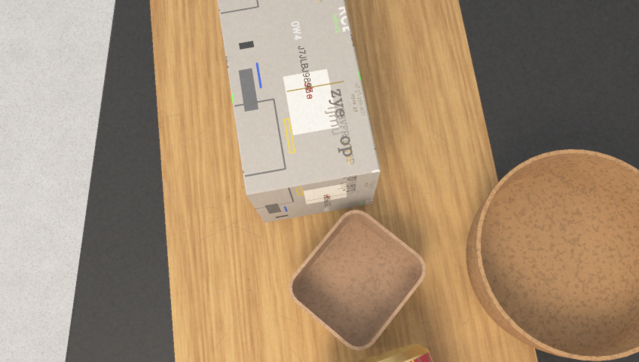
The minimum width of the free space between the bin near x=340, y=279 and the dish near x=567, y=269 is 27 millimeters.
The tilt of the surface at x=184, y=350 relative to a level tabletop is 0°.
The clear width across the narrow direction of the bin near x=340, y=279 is 54 millimeters.
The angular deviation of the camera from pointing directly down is 14°.
